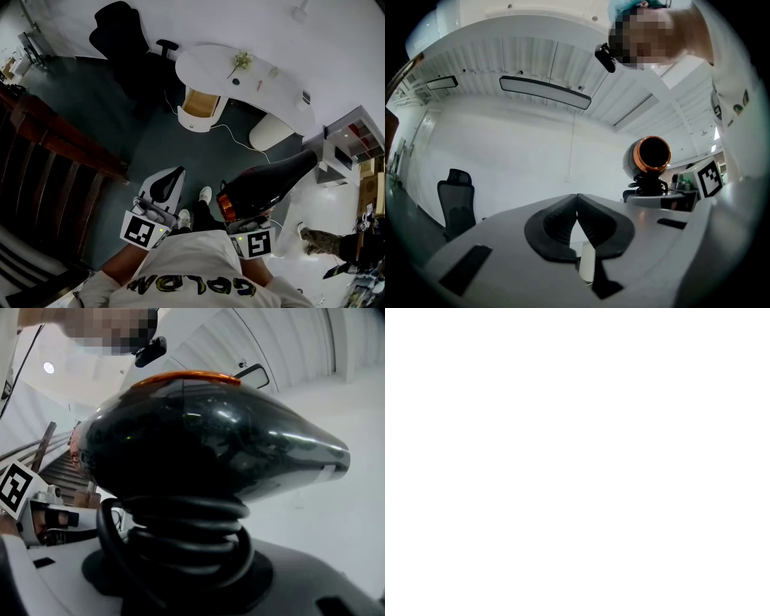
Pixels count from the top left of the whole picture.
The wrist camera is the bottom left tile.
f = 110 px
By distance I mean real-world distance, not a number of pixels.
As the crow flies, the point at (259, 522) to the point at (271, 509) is 16.0 cm.
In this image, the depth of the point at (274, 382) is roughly 102.7 cm.
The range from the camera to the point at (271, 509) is 88.3 cm.
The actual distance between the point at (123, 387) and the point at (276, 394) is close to 171.3 cm.
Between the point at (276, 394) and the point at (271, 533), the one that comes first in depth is the point at (271, 533).
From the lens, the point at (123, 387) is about 98.5 cm away.
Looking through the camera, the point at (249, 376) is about 74.6 cm away.
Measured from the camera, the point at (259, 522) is 91.6 cm away.
